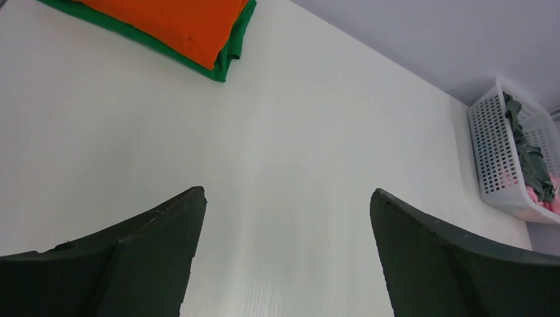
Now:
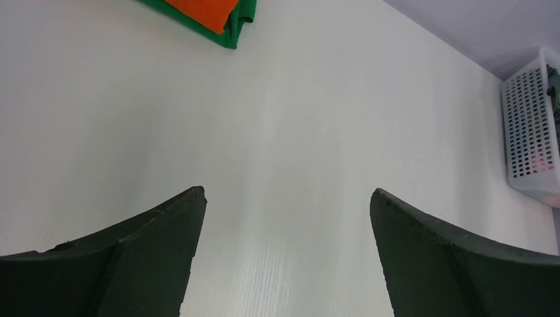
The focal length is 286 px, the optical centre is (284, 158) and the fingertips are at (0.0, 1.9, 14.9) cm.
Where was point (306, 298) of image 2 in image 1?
[298, 306]
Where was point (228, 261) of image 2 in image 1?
[223, 269]
